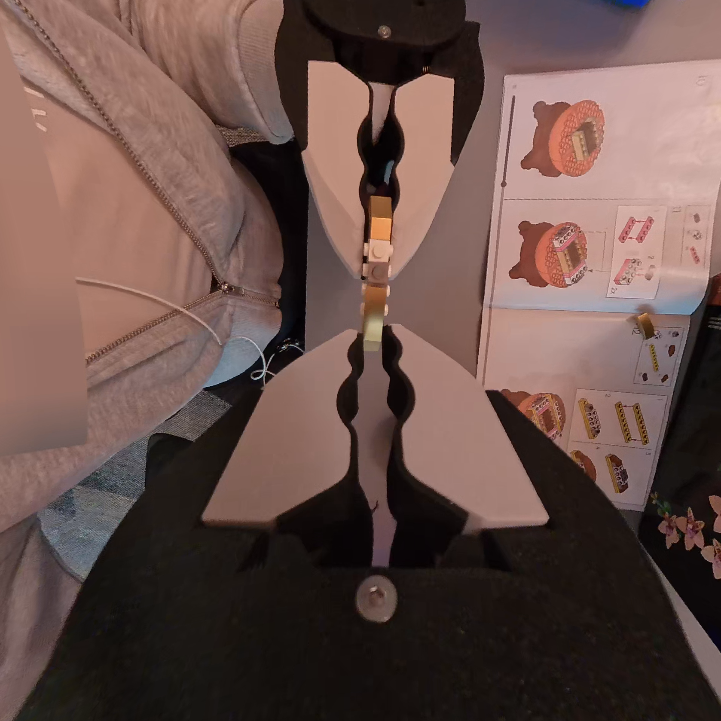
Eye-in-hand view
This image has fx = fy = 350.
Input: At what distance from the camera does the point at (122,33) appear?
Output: 24.3 centimeters.
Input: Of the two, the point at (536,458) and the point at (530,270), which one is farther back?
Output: The point at (530,270).
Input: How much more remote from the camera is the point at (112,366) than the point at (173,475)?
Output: 16.0 centimeters.
